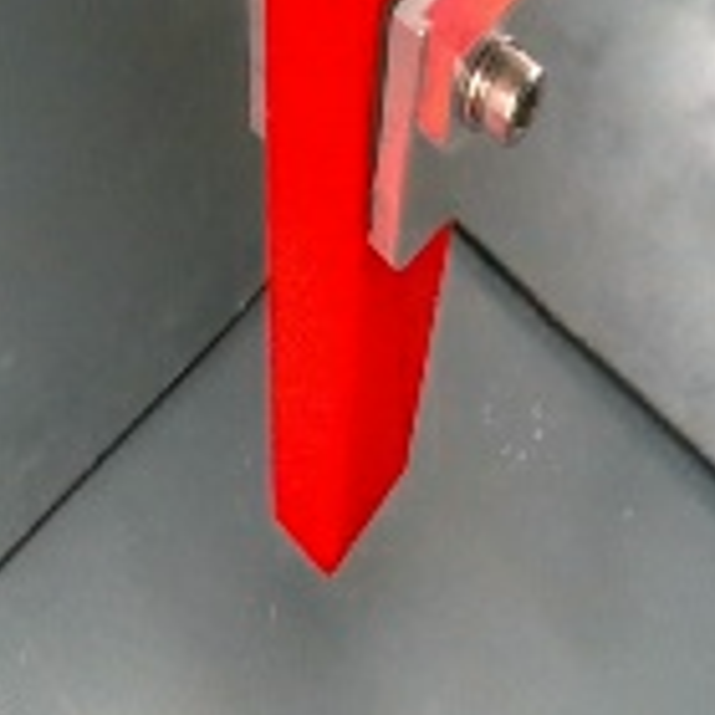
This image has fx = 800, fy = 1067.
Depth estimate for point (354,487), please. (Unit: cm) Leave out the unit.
20.7
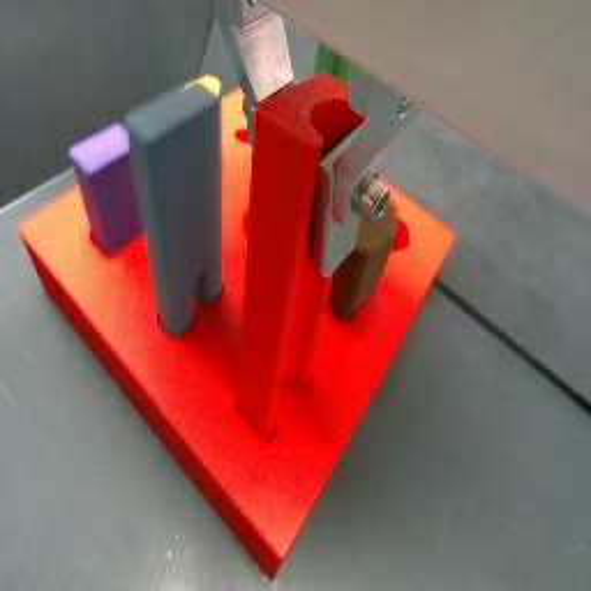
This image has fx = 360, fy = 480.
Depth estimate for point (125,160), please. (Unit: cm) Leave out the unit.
21.1
